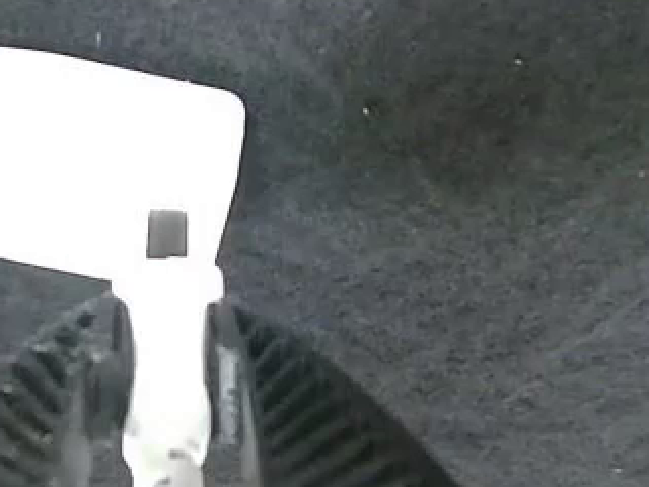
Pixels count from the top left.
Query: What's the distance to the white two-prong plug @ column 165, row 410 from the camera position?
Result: 123 millimeters.
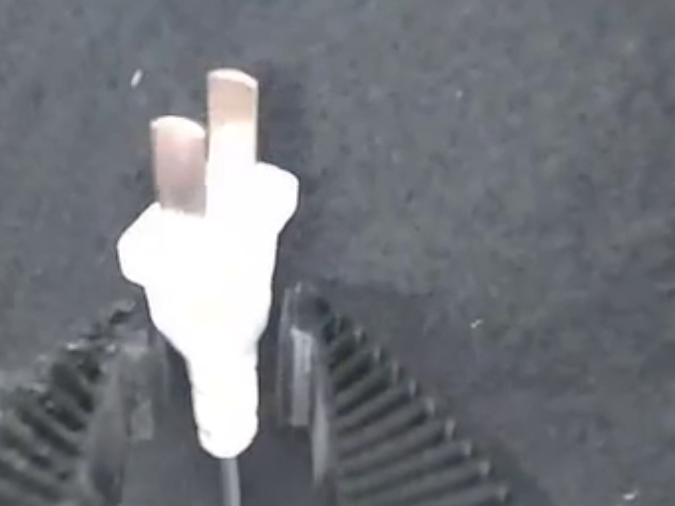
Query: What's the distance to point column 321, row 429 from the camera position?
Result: 102 millimeters.
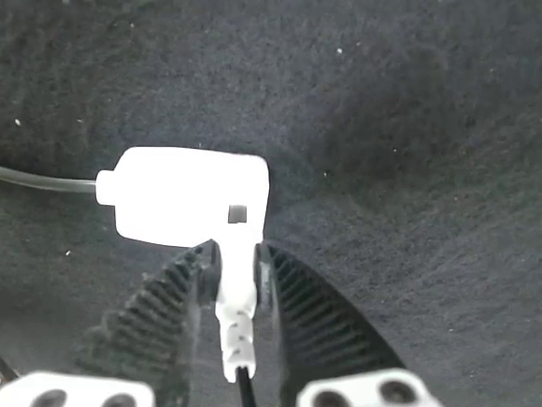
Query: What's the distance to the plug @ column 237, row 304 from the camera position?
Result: 123 millimeters.
